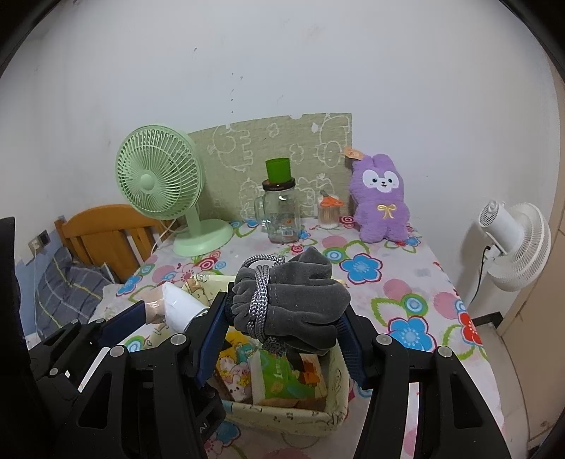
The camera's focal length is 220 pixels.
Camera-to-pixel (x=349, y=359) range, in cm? 7.9
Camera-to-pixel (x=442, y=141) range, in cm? 43.4
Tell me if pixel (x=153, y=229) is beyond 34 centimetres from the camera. yes
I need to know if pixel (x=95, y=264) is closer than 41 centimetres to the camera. no
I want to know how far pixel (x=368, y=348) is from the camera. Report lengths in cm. 7.0
